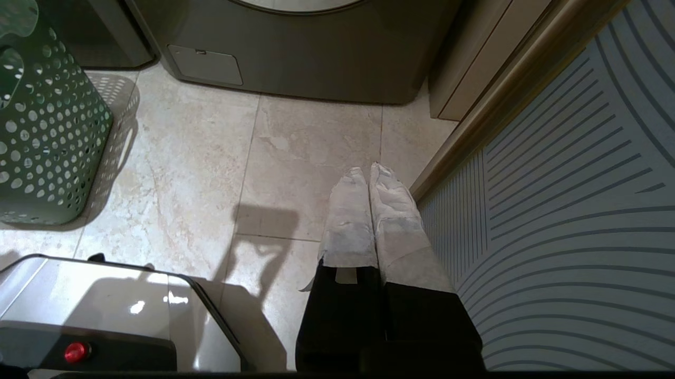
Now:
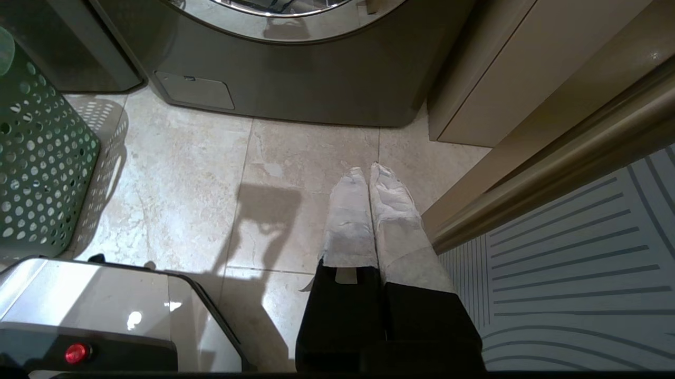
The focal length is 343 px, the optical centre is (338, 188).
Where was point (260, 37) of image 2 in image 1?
[270, 7]
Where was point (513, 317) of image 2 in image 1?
[509, 232]
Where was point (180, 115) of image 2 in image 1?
[190, 91]
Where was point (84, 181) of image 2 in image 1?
[97, 150]
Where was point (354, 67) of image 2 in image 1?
[359, 39]
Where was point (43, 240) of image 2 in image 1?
[60, 202]
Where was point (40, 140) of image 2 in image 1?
[59, 104]
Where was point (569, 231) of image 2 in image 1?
[557, 140]
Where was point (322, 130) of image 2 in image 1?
[327, 107]
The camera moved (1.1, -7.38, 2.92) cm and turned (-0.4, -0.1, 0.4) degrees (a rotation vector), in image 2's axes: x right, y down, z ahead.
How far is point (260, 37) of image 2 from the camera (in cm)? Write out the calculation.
Same point in image 1: (270, 7)
Lens distortion: small
Without the rotation = (270, 7) rotated by (0.4, 0.1, -0.4) degrees = (269, 4)
Shift in y = 4 − 37 = -33 px
Pixels from centre = 4 − 188 = -184 px
Depth = (focal length × move down − pixels from centre × move ahead) / shift = (343 × (-7.38) − (-184) × 2.92) / (-33) = (-2531.34 − (-537.28)) / (-33) = -1994.06 / (-33) = 60.4 cm
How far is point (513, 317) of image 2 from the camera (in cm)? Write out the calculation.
Same point in image 1: (509, 232)
Lens distortion: small
Without the rotation = (509, 232) rotated by (0.4, 0.1, -0.4) degrees = (510, 228)
Shift in y = 228 − 317 = -89 px
Pixels from centre = 228 − 188 = 40 px
Depth = (focal length × move down − pixels from centre × move ahead) / shift = (343 × (-7.38) − 40 × 2.92) / (-89) = (-2531.34 − 116.8) / (-89) = -2648.14 / (-89) = 29.8 cm
